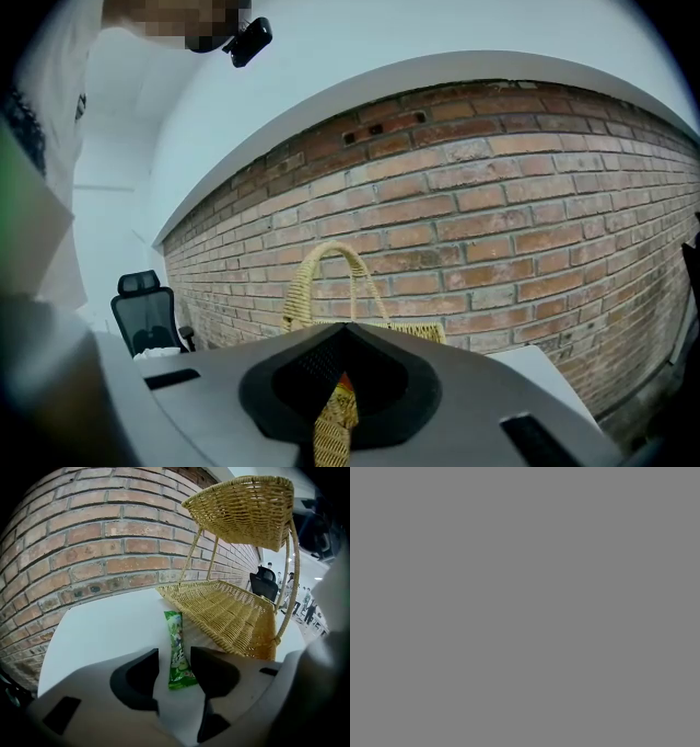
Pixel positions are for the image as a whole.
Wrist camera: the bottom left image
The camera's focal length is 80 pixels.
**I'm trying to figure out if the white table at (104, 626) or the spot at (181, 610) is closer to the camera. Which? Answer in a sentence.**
From the camera's viewpoint, the closer of the white table at (104, 626) and the spot at (181, 610) is the spot at (181, 610).

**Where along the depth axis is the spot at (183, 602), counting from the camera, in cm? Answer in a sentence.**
The spot at (183, 602) has a depth from the camera of 19.1 centimetres.

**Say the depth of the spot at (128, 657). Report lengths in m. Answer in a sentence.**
The z-distance from the camera to the spot at (128, 657) is 0.101 metres.

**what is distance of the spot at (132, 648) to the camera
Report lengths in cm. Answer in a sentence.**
Along the camera's viewing axis, the spot at (132, 648) is 11.3 centimetres out.

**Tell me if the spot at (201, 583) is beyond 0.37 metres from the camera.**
No

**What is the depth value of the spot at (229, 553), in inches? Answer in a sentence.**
The z-distance from the camera to the spot at (229, 553) is 20.7 inches.

